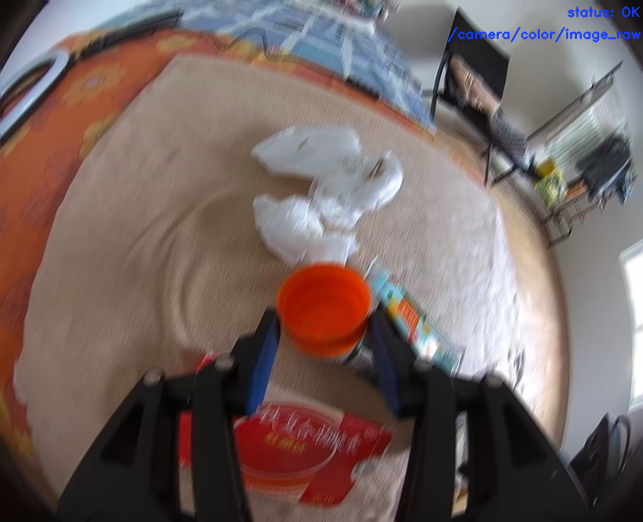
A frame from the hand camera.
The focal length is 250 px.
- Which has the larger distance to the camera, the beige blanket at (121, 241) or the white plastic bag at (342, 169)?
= white plastic bag
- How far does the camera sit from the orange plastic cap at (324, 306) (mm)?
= 127
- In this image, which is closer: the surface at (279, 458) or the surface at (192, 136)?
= surface at (279, 458)
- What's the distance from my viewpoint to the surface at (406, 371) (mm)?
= 75
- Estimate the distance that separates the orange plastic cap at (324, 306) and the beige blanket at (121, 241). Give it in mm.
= 146
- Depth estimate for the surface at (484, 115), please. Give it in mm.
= 627
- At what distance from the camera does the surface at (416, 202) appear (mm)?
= 286
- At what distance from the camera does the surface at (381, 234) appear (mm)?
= 237
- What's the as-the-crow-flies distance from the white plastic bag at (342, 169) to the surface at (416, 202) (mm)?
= 138
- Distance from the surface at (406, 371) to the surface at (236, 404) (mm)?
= 57
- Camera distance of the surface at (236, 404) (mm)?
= 62
